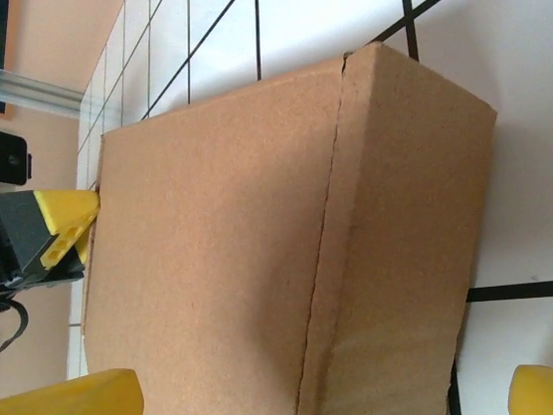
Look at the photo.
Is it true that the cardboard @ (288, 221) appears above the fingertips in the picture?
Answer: Yes.
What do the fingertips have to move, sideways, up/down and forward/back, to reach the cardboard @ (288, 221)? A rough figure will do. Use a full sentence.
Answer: Your fingertips get to the cardboard if you move the hand 9 mm left, 34 mm up and 21 mm forward.
